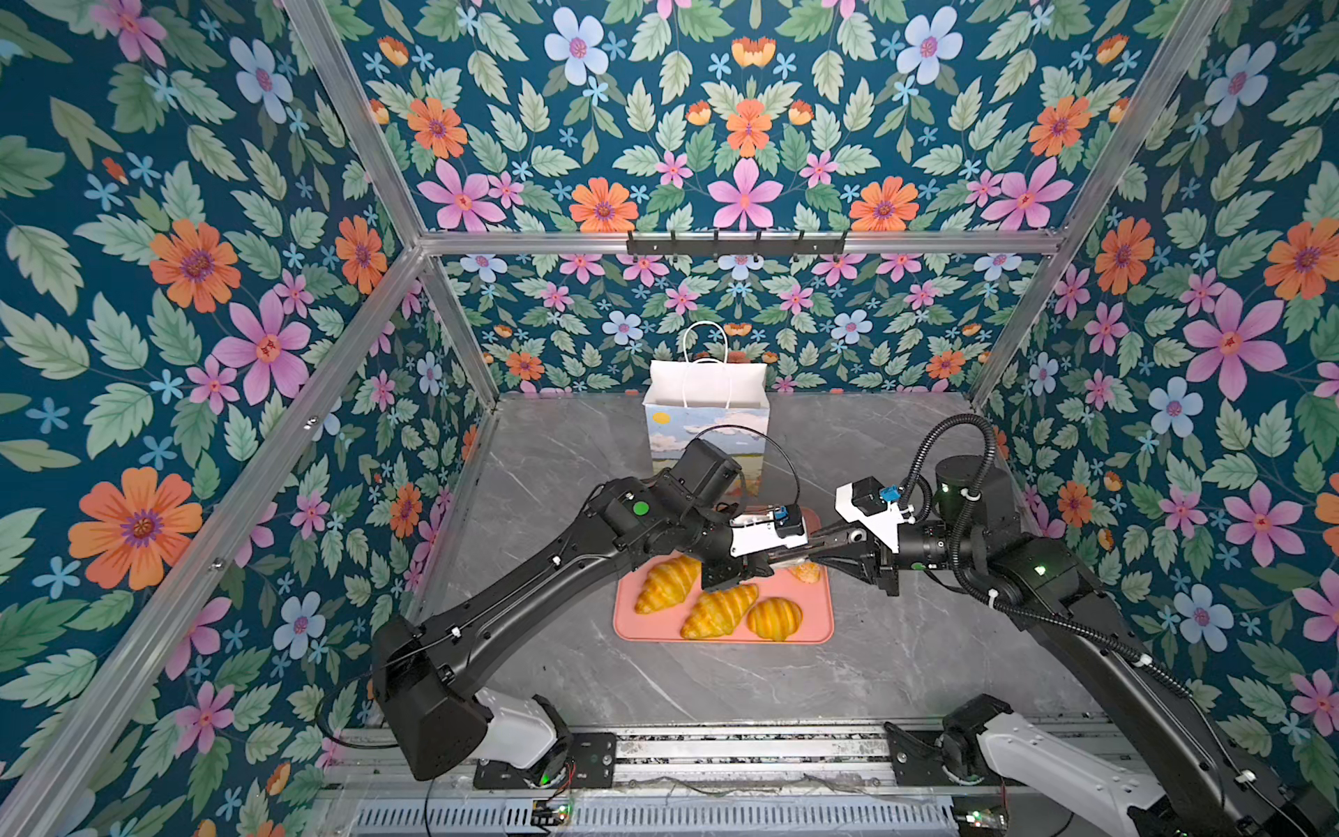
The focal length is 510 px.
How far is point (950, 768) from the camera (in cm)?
72.6
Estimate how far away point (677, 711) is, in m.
0.807
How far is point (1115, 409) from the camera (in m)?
0.861
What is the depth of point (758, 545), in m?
0.607
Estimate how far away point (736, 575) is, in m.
0.597
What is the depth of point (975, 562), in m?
0.516
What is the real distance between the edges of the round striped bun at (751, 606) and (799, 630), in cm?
8.9
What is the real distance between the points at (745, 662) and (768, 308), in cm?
69.6
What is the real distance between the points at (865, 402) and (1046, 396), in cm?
36.5
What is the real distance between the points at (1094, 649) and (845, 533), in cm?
25.2
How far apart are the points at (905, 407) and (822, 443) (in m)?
0.236
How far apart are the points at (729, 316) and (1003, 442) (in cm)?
70.0
